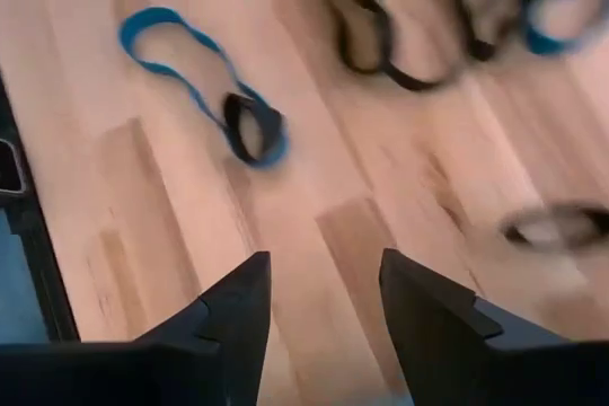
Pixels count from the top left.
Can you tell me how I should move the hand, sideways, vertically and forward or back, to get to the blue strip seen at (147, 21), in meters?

Go 0.12 metres to the left, 0.09 metres up and 0.21 metres forward.

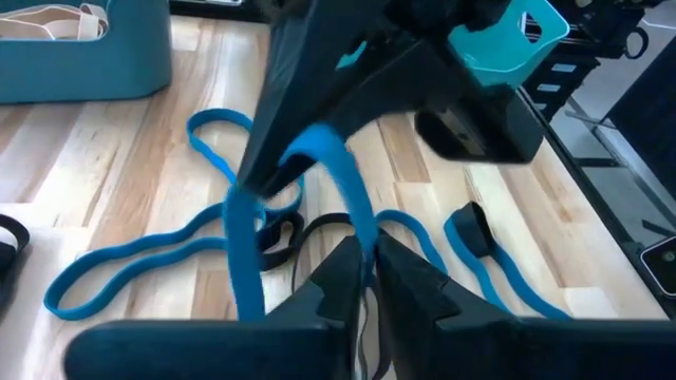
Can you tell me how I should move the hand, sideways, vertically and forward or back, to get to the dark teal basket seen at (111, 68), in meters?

Go 0.23 metres to the left, 0.06 metres up and 0.24 metres forward.

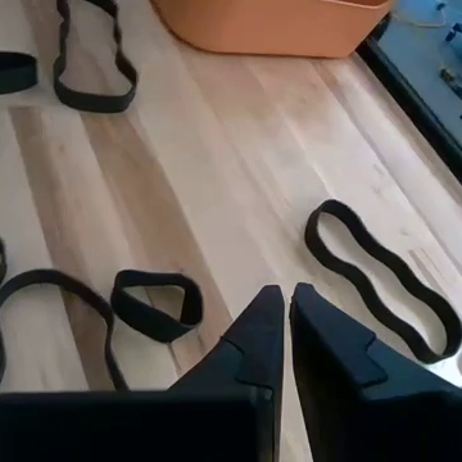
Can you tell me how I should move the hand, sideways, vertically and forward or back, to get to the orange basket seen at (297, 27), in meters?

Go 0.03 metres to the right, 0.10 metres up and 0.35 metres forward.

